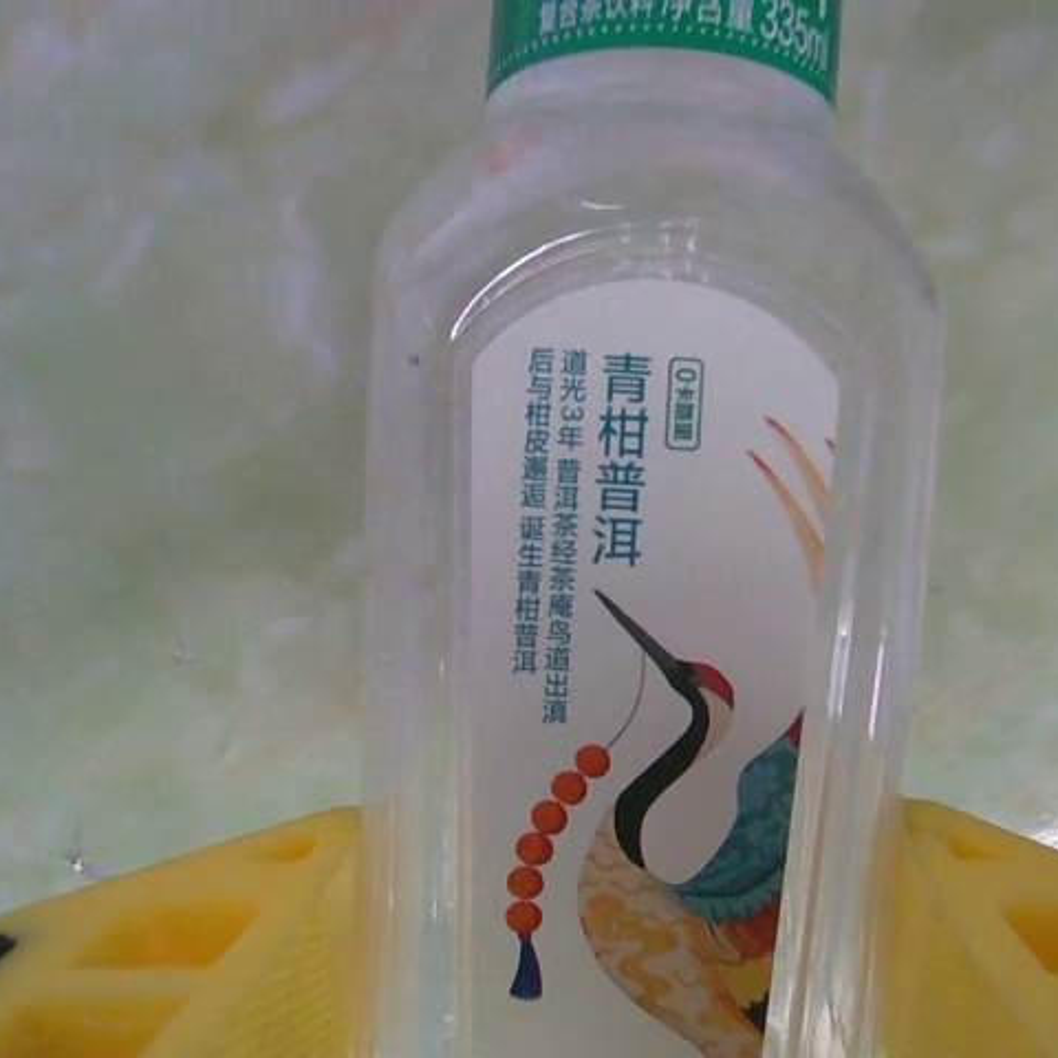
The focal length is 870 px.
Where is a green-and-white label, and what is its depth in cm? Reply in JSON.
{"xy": [785, 34], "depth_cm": 8.2}
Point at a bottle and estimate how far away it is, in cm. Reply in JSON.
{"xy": [660, 336], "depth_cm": 7.3}
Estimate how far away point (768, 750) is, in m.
0.075
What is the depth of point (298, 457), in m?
0.186
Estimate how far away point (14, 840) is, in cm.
17.0
